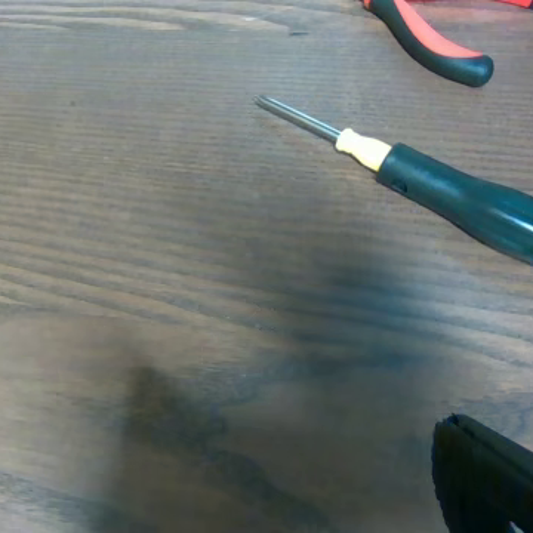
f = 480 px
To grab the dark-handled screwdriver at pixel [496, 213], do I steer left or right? right
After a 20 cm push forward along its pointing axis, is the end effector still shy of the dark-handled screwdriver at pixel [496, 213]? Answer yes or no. no
